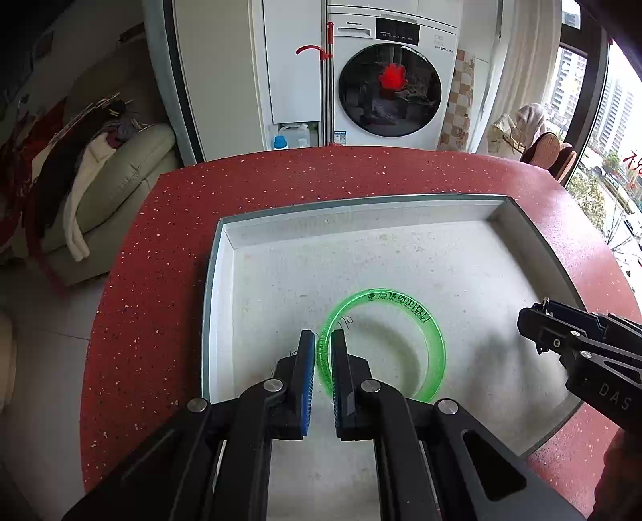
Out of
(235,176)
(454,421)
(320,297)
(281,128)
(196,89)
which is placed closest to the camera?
(454,421)

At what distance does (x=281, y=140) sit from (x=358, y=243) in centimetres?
100.1

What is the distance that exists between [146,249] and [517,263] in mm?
383

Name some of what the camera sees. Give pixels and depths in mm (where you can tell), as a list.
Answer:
- clear green bangle (425,321)
- washing machine (389,80): 820 mm
- grey tray (225,229): 180 mm

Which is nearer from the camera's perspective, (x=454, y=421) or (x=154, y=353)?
(x=454, y=421)

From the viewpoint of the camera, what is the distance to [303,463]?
0.359 feet

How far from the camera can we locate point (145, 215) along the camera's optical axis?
247mm

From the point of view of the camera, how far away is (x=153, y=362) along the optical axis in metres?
0.146

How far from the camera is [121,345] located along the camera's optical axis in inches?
5.97

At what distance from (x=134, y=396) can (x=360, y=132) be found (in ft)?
4.086

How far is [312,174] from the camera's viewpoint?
0.276m

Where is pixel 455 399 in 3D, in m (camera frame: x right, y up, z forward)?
(0.084, -0.079, 0.126)

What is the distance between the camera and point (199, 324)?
16.6 centimetres

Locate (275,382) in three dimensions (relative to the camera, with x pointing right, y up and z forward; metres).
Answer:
(-0.016, -0.036, 0.076)

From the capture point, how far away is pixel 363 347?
0.150 m

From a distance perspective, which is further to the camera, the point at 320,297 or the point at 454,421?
the point at 320,297

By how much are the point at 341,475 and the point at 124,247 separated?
0.984ft

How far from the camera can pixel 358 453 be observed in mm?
112
